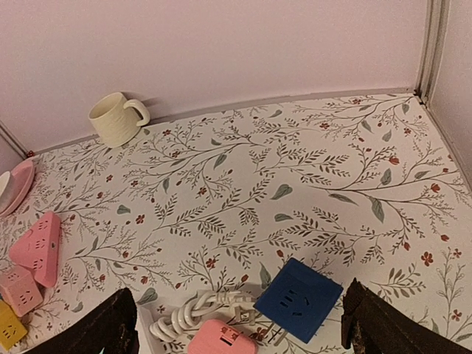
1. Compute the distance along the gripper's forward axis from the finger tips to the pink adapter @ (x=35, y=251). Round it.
Looks like 18 cm.
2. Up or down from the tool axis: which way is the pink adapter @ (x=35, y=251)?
To aim directly at the pink adapter @ (x=35, y=251), the end effector must shift, in its own frame, down.
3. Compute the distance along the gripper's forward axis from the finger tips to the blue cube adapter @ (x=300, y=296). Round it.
Looks like 7 cm.
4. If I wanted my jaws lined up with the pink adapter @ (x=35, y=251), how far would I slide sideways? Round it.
It comes to 36 cm left.
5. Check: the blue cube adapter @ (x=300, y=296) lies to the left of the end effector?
no
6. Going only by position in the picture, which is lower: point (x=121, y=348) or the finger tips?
In the picture, point (x=121, y=348) appears lower than the finger tips.
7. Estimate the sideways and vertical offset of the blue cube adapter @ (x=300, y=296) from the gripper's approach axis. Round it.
Move the gripper 5 cm right and 9 cm down.
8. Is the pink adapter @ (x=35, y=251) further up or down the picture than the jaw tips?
The pink adapter @ (x=35, y=251) is further up in the picture.
